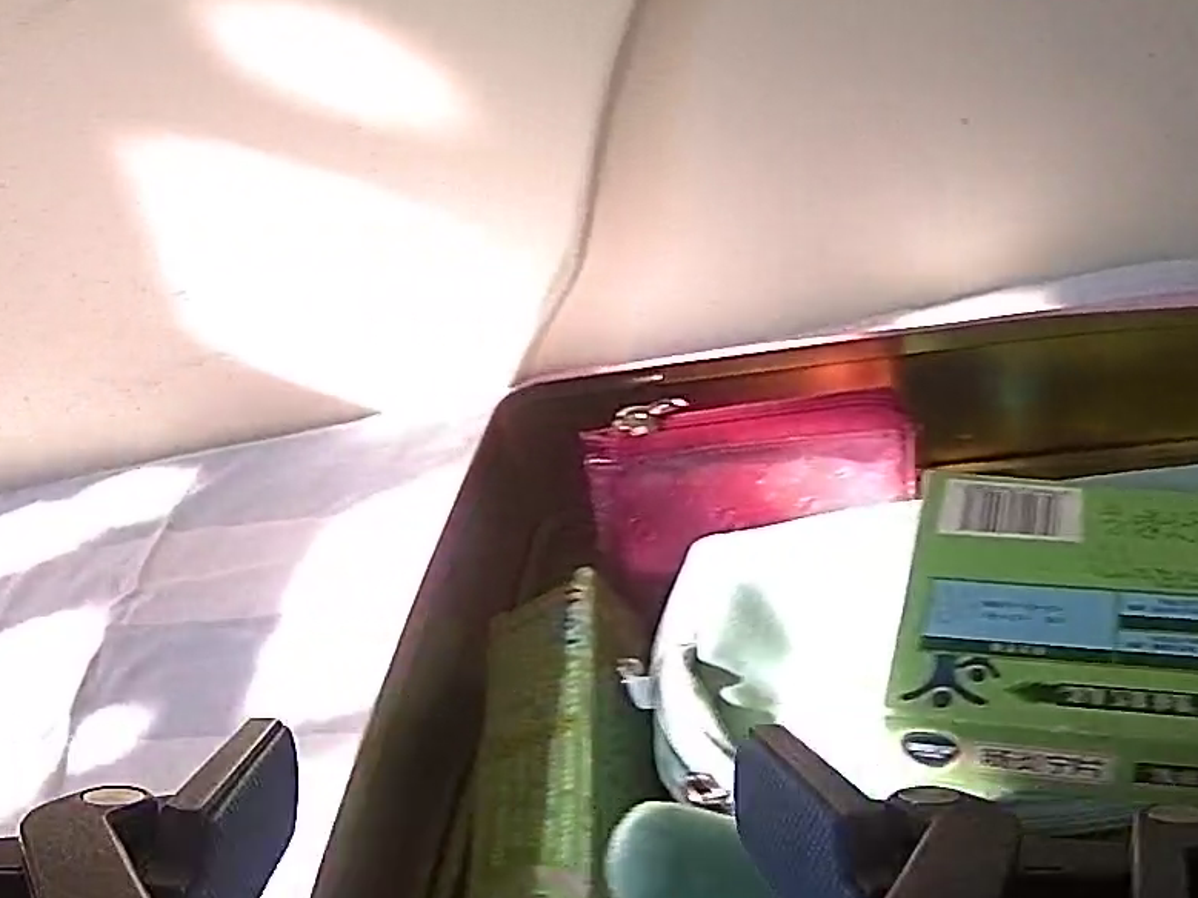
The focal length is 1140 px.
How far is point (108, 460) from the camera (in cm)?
57.5
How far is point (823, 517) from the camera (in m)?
0.314
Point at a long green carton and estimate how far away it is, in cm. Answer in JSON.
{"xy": [546, 771], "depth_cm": 29.3}
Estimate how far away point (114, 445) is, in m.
0.569
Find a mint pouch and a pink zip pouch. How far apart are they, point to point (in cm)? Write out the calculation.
Mint pouch: at (771, 600), depth ≈ 29.5 cm
Pink zip pouch: at (754, 478), depth ≈ 33.2 cm
Gap in the image plane ≈ 3.1 cm
Depth gap = 33.2 - 29.5 = 3.7 cm
Distance = √(gap in the image plane² + depth gap²) = √(3.1² + 3.7²) = 4.8 cm
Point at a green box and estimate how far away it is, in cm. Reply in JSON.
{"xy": [1154, 634], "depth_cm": 22.6}
